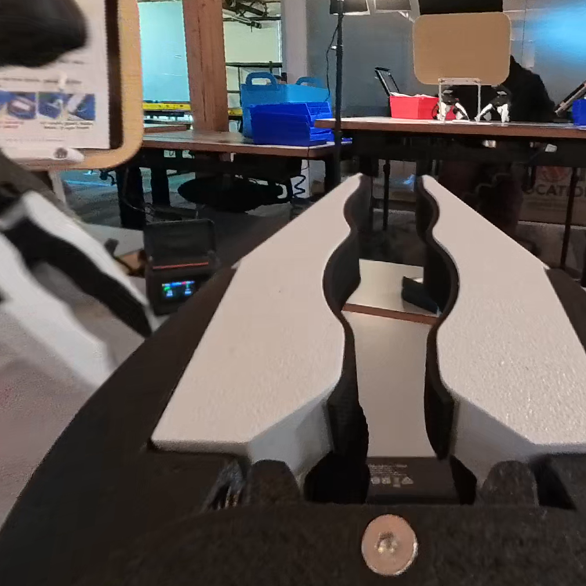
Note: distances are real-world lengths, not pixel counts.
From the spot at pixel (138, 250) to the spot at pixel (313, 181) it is 3245 millimeters.
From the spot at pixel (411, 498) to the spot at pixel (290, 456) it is 242 millimeters.
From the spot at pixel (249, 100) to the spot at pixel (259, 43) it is 2606 millimeters.
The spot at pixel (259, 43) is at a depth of 4412 millimeters.
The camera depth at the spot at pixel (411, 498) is 285 millimeters.
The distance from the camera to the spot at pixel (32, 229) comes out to 262 millimeters.
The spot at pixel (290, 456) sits 74 millimeters from the camera.
